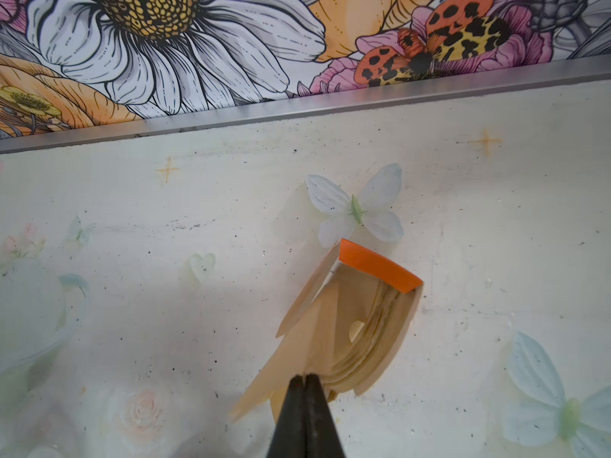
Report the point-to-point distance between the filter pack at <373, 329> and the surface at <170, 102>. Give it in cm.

~38.8 centimetres

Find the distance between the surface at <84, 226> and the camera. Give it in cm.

~35.4 centimetres

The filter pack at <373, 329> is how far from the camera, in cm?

~16.3 centimetres

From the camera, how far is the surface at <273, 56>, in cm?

~29.8 centimetres

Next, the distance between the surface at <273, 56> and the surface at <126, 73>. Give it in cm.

~18.6 centimetres

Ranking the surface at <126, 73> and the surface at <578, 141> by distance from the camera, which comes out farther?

the surface at <126, 73>

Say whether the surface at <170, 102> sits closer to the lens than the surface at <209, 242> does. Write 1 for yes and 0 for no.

0

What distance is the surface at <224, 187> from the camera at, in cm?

~32.3 centimetres

